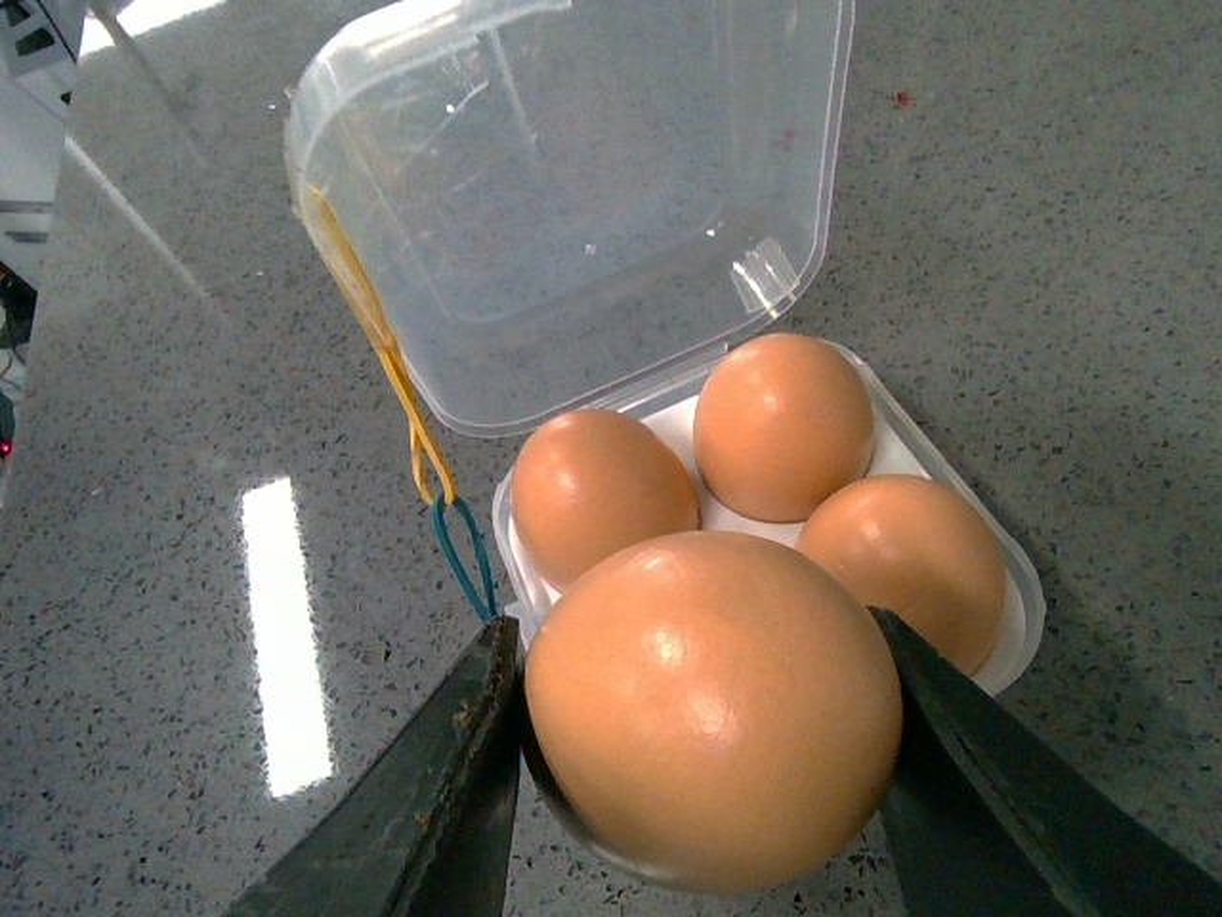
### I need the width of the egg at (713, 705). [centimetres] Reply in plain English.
The egg at (713, 705) is roughly 3.9 centimetres across.

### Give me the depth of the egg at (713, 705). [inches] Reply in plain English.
From the lens, the egg at (713, 705) is about 2.9 inches away.

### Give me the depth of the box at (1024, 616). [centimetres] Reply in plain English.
The box at (1024, 616) sits 14.3 centimetres from the camera.

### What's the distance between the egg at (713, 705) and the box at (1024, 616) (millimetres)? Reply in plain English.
Taking depth into account, the egg at (713, 705) and the box at (1024, 616) are 97 millimetres apart.

